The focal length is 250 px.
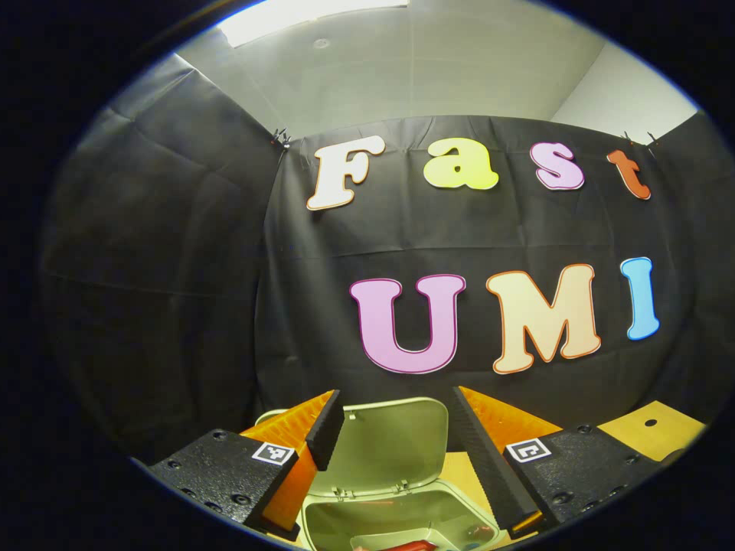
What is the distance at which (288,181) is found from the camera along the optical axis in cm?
76.6

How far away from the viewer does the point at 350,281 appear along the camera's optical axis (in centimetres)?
63.7

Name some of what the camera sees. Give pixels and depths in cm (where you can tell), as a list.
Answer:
- lid (388, 444): 16.3 cm
- red pop can (411, 546)

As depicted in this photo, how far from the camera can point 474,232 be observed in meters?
0.561

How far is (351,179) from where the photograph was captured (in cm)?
69.2

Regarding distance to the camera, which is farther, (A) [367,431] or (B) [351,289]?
(B) [351,289]

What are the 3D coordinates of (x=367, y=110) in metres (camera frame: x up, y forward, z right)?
(1.296, 1.317, -0.052)

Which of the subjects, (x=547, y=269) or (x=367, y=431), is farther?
(x=547, y=269)

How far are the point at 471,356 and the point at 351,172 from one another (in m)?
0.685

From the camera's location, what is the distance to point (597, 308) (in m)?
0.422

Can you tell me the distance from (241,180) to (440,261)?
25.17 inches

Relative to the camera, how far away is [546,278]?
0.490 m

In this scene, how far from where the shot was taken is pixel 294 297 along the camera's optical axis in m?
0.683

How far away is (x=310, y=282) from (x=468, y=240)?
1.462ft

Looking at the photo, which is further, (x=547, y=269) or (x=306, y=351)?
(x=306, y=351)

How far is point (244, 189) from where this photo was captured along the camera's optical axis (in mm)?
636

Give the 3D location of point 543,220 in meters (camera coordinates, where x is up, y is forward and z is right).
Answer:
(0.174, 0.515, 0.472)

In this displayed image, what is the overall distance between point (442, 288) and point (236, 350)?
1.893 ft
